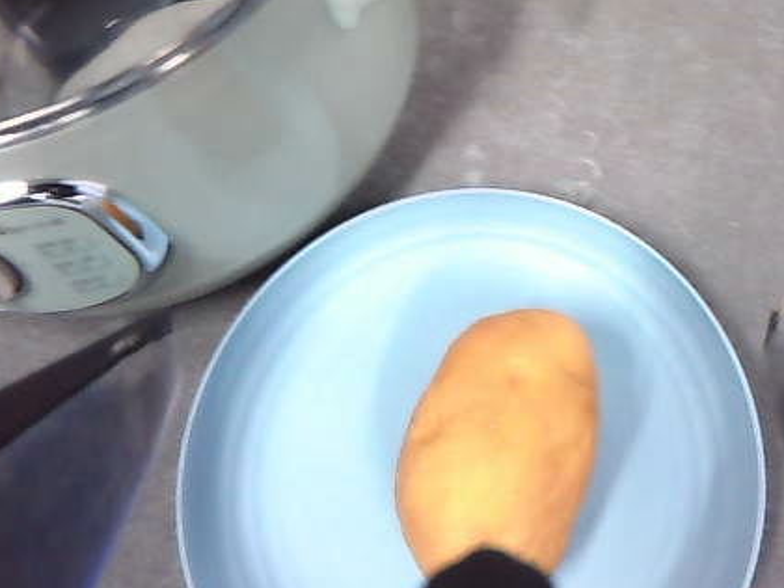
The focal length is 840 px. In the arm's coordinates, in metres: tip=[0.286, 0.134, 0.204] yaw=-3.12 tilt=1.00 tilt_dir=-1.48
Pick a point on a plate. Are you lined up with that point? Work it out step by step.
Plate: at (310, 399)
Where the gripper would land if lowered vertically: (519, 537)
Offset right in the picture ≈ -0.081 m
Offset up in the picture ≈ 0.061 m
Picture right, in the arm's axes = (cos(yaw), sin(yaw)) = (cos(-3.12), sin(-3.12)) = (-1.000, -0.022)
Picture up, in the arm's axes = (-sin(yaw), cos(yaw)) = (0.022, -1.000)
Move = offset right × picture right + offset up × picture up = -0.081 × (-1.000, -0.022) + 0.061 × (0.022, -1.000) = (0.082, -0.059) m
Goal = tip + move = (0.286, 0.134) + (0.082, -0.059) = (0.368, 0.075) m
Length of the move = √(0.082² + (-0.059)²) = 0.101 m
Lined up (within 0.02 m)? 0.101 ≥ 0.02, so no
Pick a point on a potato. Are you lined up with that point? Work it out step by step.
Potato: at (501, 436)
Where the gripper would land if lowered vertically: (519, 537)
Offset right in the picture ≈ -0.003 m
Offset up in the picture ≈ 0.027 m
Picture right, in the arm's axes = (cos(yaw), sin(yaw)) = (cos(-3.12), sin(-3.12)) = (-1.000, -0.022)
Picture up, in the arm's axes = (-sin(yaw), cos(yaw)) = (0.022, -1.000)
Move = offset right × picture right + offset up × picture up = -0.003 × (-1.000, -0.022) + 0.027 × (0.022, -1.000) = (0.004, -0.027) m
Goal = tip + move = (0.286, 0.134) + (0.004, -0.027) = (0.290, 0.107) m
Length of the move = √(0.004² + (-0.027)²) = 0.027 m
Lined up (within 0.02 m)? 0.027 ≥ 0.02, so no
